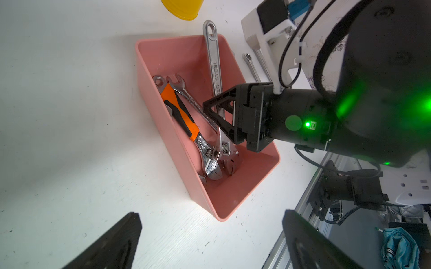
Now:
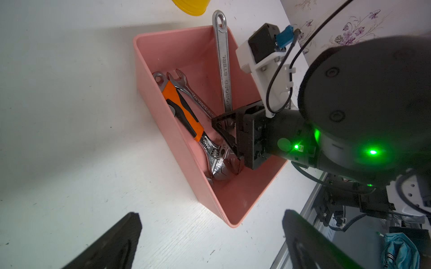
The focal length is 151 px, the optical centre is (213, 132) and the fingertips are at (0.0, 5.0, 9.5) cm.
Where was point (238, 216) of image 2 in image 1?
[226, 211]
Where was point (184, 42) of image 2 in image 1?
[180, 50]
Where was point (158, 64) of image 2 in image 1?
[158, 68]
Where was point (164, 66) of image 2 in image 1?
[164, 70]
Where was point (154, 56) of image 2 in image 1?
[154, 60]
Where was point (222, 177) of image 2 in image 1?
[215, 176]
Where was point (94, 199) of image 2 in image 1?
[92, 191]
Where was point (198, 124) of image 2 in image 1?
[193, 125]
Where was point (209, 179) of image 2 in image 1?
[202, 177]
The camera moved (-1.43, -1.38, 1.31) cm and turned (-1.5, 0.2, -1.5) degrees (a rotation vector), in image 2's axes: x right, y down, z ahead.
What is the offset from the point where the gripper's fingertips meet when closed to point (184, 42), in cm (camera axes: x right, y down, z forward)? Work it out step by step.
Same point in image 1: (180, 50)
Lens distortion: small
Corrected for the turn = (180, 50) rotated by (1.5, -0.2, 1.5) degrees = (181, 44)
Disparity in x = 181 - 184 = -3 px, too small to triangulate
Estimated depth ≈ 21.4 cm
Right of the camera ≈ -4.1 cm
Down from the camera ≈ -12.0 cm
From the fingertips = (right, down, depth) - fingertips = (-4.1, -12.0, 21.4) - (0.0, 5.0, 9.5) = (-4.1, -17.0, 11.9) cm
Would the fingertips close on that exact spot? no
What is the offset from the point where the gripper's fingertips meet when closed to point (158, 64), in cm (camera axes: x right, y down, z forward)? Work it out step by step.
Same point in image 1: (158, 68)
Lens distortion: small
Corrected for the turn = (158, 68) rotated by (1.5, -0.2, 1.5) degrees = (159, 62)
Disparity in y = 62 - 64 = -2 px, too small to triangulate
Estimated depth ≈ 22.7 cm
Right of the camera ≈ -8.2 cm
Down from the camera ≈ -9.6 cm
From the fingertips = (right, down, depth) - fingertips = (-8.2, -9.6, 22.7) - (0.0, 5.0, 9.5) = (-8.2, -14.6, 13.2) cm
Would the fingertips close on that exact spot? no
